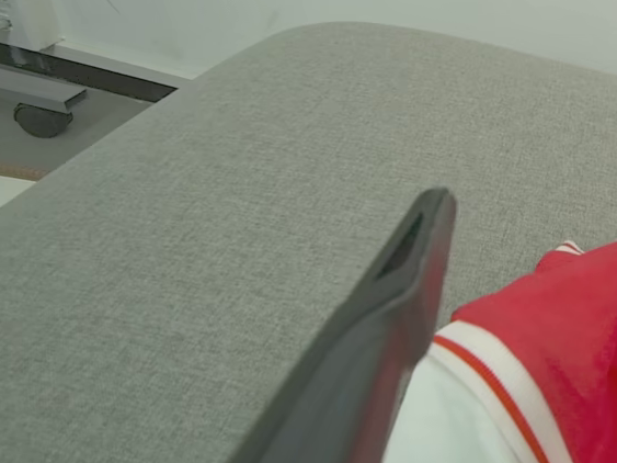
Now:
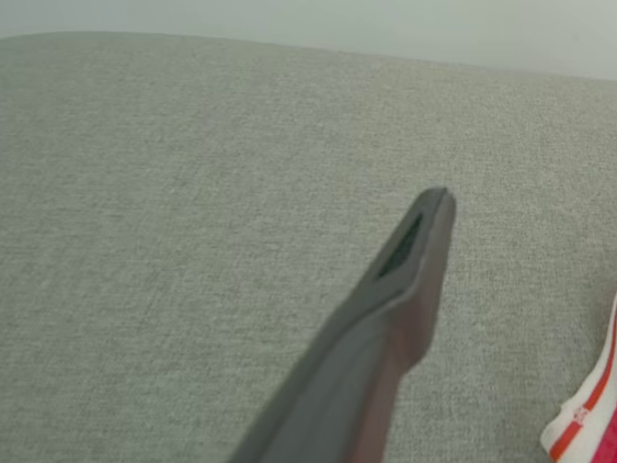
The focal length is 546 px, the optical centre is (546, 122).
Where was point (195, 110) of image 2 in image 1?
[497, 96]
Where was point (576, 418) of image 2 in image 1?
out of view
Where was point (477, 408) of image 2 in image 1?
out of view
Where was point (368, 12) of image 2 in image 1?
[578, 33]
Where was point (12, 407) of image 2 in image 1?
hidden
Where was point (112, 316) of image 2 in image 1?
[483, 232]
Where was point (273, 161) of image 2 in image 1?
[564, 144]
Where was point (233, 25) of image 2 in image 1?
[465, 31]
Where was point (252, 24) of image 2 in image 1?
[480, 32]
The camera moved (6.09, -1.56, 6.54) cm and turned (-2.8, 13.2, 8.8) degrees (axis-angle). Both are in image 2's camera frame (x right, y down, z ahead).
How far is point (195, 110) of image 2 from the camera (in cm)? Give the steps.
Match in image 1: (497, 96)
Lens distortion: small
Corrected for the turn = (497, 96) rotated by (2.8, -13.2, -8.8) degrees = (359, 85)
Disparity in x = 359 - 195 = 164 px
Pixels from centre = 359 - 546 = -187 px
Depth = (focal length * move right - pixels from centre * move ahead) / disparity = (546 * 6.09 - (-187) * 6.54) / 164 = (3325.14 - (-1222.98)) / 164 = 4548.12 / 164 = 27.7 cm
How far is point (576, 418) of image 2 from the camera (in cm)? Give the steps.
Match in image 1: out of view, so can't triangulate
Depth by eye: about 15.6 cm
